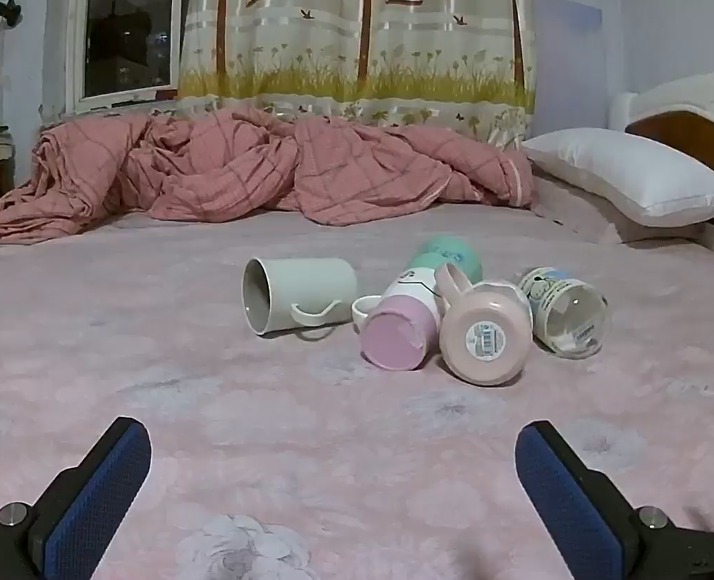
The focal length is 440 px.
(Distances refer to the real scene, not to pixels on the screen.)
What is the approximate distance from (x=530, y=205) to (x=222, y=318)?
1099 mm

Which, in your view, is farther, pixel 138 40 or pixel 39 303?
pixel 138 40

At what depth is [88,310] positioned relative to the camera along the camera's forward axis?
1.595 ft

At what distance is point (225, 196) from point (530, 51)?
3.719ft

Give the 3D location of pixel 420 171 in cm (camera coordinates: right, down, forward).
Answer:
(17.8, -33.1, 117.3)

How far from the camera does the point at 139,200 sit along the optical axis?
1076mm

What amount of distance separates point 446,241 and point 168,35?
1.492m

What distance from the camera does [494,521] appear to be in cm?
21.3

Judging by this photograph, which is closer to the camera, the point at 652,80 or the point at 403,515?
the point at 403,515

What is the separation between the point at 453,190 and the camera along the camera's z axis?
122.4 cm

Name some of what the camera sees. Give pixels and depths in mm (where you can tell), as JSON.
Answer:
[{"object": "white pillow", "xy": [628, 171], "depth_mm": 865}, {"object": "clear glass", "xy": [569, 319]}, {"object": "pink mug", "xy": [484, 334], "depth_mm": 360}, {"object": "crumpled pink quilt", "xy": [247, 171], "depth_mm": 1035}, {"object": "white mug", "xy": [300, 295], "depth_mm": 443}, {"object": "green cup", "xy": [449, 256]}]

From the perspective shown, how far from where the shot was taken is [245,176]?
102.7cm

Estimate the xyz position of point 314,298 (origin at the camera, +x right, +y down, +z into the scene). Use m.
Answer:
(-0.044, 0.008, 0.451)

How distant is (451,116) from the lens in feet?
4.379

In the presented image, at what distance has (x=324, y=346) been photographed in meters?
0.434

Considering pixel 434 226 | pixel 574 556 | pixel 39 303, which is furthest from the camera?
pixel 434 226

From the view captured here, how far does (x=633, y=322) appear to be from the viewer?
0.498 metres

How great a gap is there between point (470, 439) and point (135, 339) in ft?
1.151
